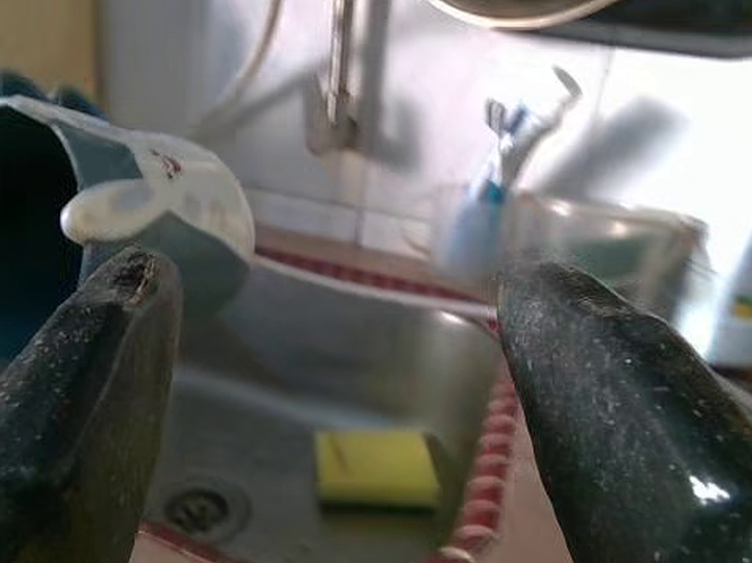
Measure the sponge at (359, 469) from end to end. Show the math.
True size: about 9.5 cm
Edges: (317, 469), (434, 469)
Apparent size = 434 - 317 = 117 px
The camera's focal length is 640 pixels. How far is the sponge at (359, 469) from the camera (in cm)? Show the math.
Distance from the camera = focal length * true size / apparent size = 640 * 9.5 / 117 = 52.0 cm
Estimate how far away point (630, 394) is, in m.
0.065
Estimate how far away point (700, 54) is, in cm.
48.1
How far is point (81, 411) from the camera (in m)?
0.061
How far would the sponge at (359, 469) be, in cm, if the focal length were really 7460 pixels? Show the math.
Distance from the camera = focal length * true size / apparent size = 7460 * 9.5 / 117 = 605.7 cm
